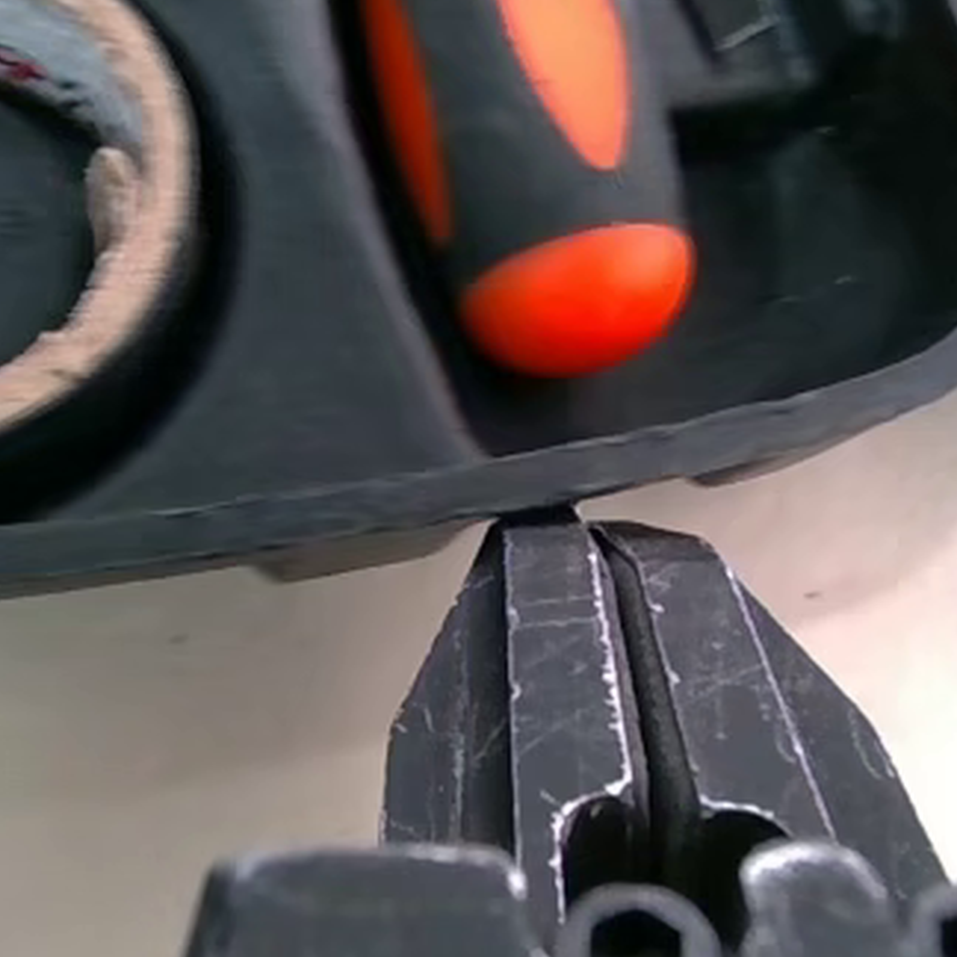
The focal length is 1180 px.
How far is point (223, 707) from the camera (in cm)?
11.5
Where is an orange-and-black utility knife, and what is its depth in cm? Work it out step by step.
Pixel: (524, 113)
Edge pixels: (386, 122), (630, 40)
Apparent span = sqrt((630 - 386)**2 + (122 - 40)**2) = 257 px
Physical span ~ 2.6 cm
Depth = focal length * physical span / apparent span = 1180 * 2.6 / 257 = 11.9 cm
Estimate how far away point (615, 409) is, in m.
0.127
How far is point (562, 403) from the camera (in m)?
0.125
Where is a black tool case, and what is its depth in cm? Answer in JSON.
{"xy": [305, 417], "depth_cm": 10.4}
